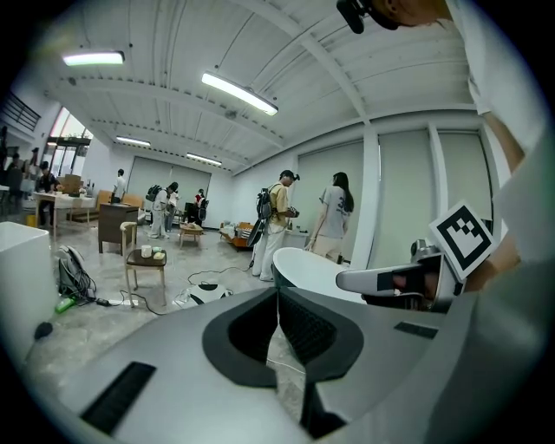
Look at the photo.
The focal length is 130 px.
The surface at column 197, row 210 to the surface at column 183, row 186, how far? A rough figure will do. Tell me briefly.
~129 cm

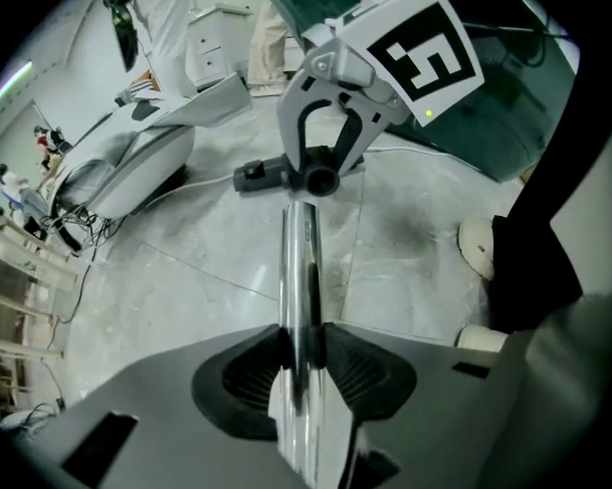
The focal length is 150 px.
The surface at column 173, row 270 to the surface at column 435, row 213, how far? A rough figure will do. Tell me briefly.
~48 cm

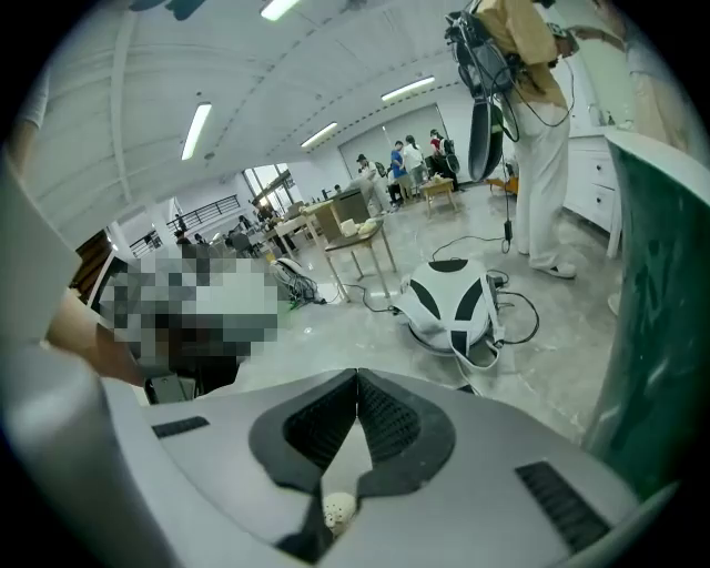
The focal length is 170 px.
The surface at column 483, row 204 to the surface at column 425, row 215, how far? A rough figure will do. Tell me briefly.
~91 cm

